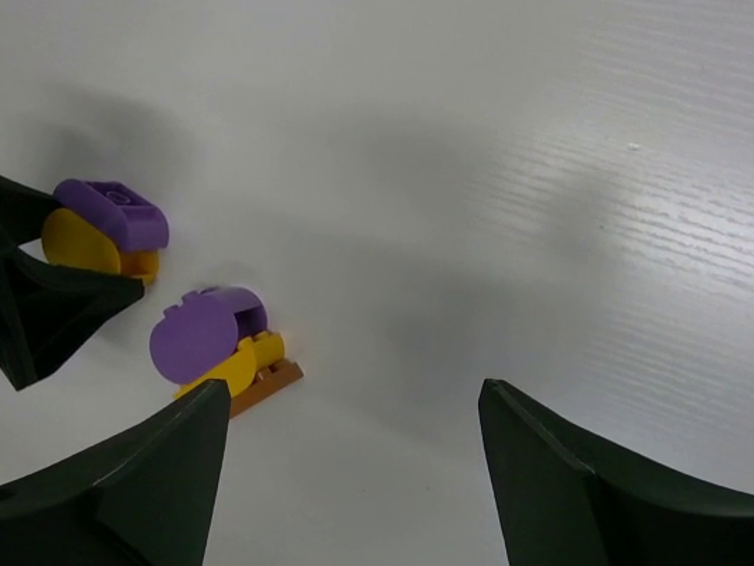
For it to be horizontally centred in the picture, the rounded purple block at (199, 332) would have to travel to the right.
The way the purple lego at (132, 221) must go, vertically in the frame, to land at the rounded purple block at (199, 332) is down.
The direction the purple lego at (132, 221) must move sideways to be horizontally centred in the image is right.
